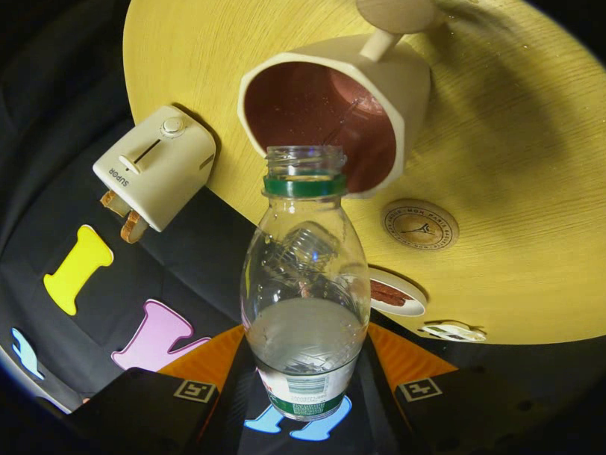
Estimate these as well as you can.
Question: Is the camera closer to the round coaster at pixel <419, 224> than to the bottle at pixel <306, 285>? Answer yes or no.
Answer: no

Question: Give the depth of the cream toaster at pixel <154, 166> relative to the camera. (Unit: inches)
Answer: 10.4 inches

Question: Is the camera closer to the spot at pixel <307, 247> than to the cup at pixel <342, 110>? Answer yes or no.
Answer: yes

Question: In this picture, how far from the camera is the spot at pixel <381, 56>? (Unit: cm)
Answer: 6.5 centimetres

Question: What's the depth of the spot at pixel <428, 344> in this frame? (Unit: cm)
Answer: 71.3 centimetres

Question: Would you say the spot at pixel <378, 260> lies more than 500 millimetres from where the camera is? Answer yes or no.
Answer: no

